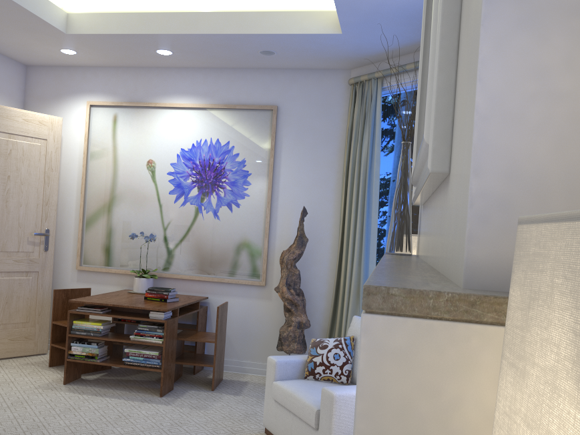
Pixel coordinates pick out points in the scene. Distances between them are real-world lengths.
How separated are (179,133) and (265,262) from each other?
1.31 m

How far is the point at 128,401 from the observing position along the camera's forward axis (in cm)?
381

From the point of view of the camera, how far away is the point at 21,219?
187 inches

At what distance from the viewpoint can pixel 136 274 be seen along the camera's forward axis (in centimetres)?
496

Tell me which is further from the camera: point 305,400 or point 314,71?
point 314,71

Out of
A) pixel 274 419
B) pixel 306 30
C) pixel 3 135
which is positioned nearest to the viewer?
pixel 274 419

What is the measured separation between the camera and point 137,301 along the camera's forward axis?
4.26 metres

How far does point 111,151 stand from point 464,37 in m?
4.62

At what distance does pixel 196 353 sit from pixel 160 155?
1.67 meters

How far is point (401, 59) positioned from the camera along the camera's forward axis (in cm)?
431

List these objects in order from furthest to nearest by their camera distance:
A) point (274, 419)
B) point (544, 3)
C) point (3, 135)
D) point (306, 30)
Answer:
point (3, 135), point (306, 30), point (274, 419), point (544, 3)

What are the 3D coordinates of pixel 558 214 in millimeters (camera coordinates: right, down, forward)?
(167, -2, 373)

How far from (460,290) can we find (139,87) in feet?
15.8

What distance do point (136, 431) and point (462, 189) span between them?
307 cm

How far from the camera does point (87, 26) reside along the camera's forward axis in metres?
4.24

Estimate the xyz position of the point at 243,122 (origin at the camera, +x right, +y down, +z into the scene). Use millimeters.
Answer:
(-379, -779, 4865)

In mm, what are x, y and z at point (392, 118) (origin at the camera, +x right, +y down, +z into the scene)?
(763, -736, 4441)

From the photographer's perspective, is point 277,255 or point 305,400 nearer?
point 305,400

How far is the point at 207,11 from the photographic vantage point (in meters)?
4.23

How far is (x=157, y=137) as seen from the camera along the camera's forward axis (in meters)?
4.99

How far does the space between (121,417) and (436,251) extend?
3002 millimetres

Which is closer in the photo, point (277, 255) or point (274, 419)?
point (274, 419)

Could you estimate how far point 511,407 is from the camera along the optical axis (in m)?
0.42
